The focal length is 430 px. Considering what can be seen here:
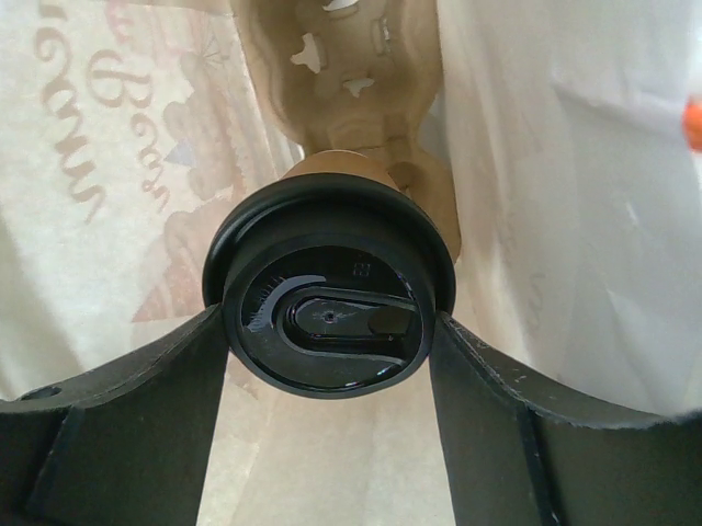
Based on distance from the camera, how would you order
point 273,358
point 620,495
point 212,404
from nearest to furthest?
point 620,495 → point 212,404 → point 273,358

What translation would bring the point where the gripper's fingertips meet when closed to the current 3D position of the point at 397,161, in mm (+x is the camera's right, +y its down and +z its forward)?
(31, -73, 78)

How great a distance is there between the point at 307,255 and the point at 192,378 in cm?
4.6

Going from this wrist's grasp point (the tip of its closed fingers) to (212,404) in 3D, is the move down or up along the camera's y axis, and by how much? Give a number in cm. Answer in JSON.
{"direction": "down", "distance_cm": 2.2}

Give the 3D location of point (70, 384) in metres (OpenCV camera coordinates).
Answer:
(-0.050, 0.021, 0.076)

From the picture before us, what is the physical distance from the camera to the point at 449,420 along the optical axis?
0.372 feet

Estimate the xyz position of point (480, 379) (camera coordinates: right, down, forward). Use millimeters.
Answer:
(27, 23, 87)

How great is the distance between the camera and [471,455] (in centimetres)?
9.3

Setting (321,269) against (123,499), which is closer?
(123,499)

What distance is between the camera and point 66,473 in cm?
6.0

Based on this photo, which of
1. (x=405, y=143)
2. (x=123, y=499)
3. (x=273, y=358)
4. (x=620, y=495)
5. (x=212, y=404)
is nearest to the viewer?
(x=620, y=495)

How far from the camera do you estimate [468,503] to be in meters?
0.095

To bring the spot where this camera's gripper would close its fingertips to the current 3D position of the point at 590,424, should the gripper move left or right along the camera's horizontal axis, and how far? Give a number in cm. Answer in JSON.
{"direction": "right", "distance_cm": 3.3}

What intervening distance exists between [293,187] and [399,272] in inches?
1.61

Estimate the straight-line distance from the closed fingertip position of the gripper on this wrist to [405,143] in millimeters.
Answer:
117

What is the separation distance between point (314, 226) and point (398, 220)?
2.9 cm

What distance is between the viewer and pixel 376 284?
5.22 inches

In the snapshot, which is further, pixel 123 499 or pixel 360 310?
pixel 360 310

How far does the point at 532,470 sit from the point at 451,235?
0.200 meters

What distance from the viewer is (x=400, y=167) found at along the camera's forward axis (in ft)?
0.749

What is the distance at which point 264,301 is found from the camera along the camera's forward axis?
0.437ft

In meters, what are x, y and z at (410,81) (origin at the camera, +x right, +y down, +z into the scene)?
(0.031, -0.093, 0.216)

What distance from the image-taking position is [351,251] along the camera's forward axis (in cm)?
12.7

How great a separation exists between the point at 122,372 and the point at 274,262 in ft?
0.172

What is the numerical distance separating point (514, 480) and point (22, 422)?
0.233 ft

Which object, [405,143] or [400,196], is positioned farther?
[405,143]

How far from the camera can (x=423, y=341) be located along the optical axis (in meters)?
0.139
